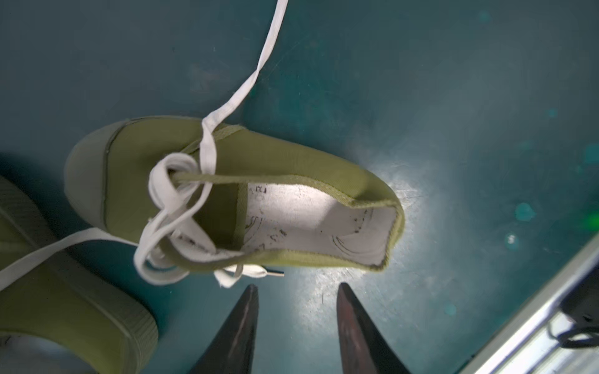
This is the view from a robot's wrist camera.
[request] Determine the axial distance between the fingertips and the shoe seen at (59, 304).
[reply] 44 millimeters
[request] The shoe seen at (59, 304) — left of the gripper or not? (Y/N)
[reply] Y
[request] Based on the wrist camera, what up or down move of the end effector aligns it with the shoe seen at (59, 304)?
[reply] down 68 millimeters
